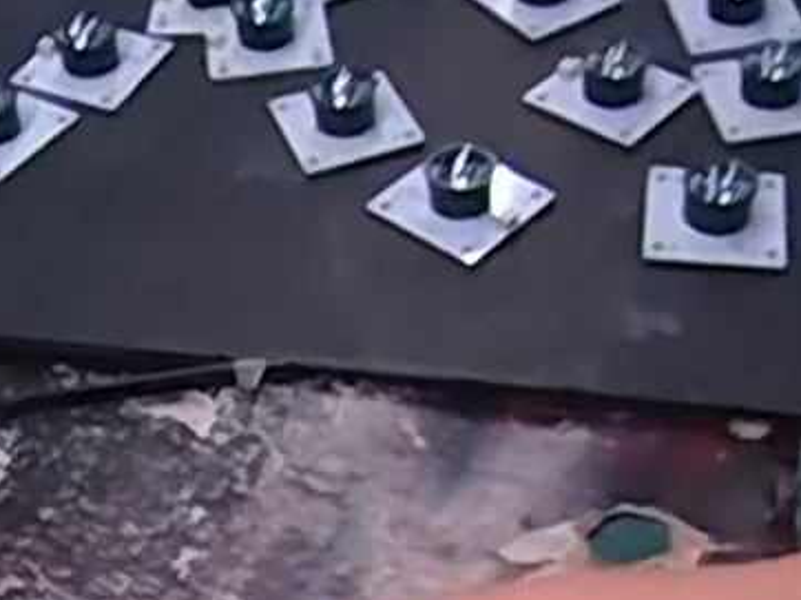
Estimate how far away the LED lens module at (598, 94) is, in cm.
49.4
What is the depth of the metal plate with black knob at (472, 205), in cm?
45.6
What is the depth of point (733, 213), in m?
0.432
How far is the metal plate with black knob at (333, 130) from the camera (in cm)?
48.9
